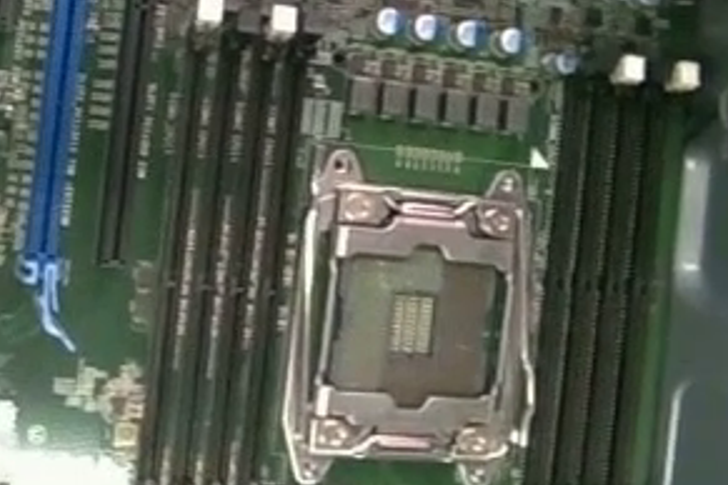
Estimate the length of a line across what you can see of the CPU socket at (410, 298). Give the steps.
Actual size ≈ 8.4 cm
Opposite edges: (406, 459), (414, 189)
Size in the image = √((414 - 406)² + (459 - 189)²) = 270 px
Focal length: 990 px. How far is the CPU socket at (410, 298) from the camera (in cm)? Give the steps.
Distance = focal length × actual size / size in the image = 990 × 8.4 / 270 = 30.8 cm
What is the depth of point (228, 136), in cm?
29.6
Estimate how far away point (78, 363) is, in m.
0.287
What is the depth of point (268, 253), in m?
0.298
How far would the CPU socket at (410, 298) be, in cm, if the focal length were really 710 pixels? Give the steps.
Distance = focal length × actual size / size in the image = 710 × 8.4 / 270 = 22.1 cm
